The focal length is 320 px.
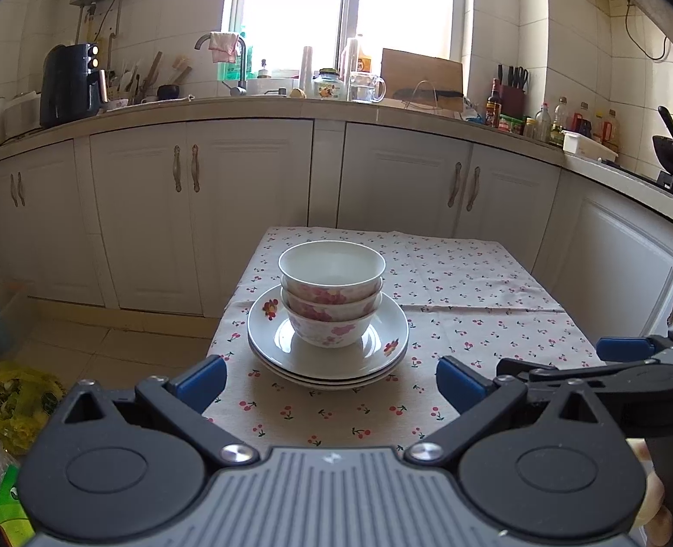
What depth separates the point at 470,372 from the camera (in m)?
0.115

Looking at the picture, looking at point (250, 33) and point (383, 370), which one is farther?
point (250, 33)

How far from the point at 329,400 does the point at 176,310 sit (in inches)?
37.82

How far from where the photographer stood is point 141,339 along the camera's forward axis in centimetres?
108.7

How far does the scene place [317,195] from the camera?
2.979 feet

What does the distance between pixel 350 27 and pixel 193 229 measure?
3.572 ft

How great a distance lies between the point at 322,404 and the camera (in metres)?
0.303

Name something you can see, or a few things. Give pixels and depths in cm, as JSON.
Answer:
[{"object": "desk", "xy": [465, 286], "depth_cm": 53.3}]

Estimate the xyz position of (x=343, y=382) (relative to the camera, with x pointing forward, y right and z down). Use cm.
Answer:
(28.4, 0.7, 10.0)

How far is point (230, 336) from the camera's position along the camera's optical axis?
0.379 m

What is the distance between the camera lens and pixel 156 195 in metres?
0.868

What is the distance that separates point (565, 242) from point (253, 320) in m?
1.019

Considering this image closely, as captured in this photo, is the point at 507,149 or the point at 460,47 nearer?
the point at 507,149

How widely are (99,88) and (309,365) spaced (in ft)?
3.827

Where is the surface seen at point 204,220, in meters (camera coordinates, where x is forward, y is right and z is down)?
(0.920, -0.402, -0.165)

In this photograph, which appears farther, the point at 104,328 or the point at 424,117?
the point at 104,328

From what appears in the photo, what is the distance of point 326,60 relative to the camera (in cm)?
119.8

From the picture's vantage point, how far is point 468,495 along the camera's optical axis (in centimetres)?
4.0
